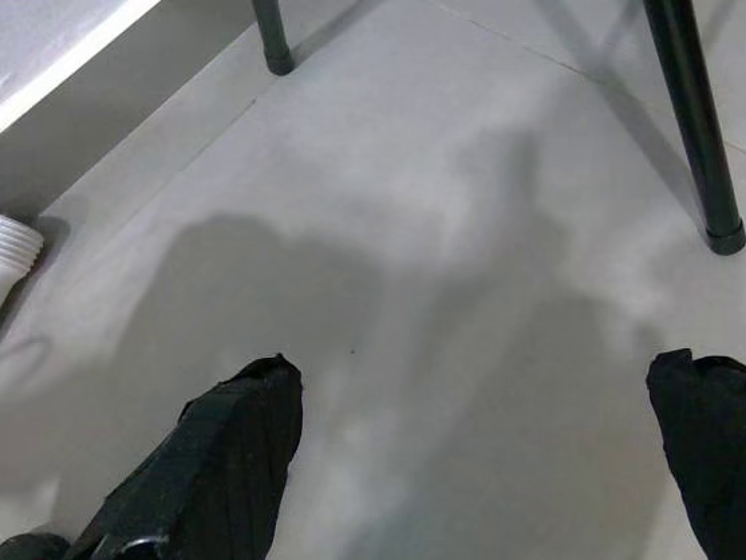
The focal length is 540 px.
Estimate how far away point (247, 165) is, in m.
0.500
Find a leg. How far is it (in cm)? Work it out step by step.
Position in the image: (671, 19)
Edges: (681, 129), (717, 120)
Size in pixels = sqrt((717 - 681)^2 + (129 - 120)^2) = 37 px
Physical size ≈ 2.1 cm
Depth = focal length * physical size / size in pixels = 540 * 2.1 / 37 = 30.6 cm
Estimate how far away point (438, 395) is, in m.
0.397
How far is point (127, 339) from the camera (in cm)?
46.0
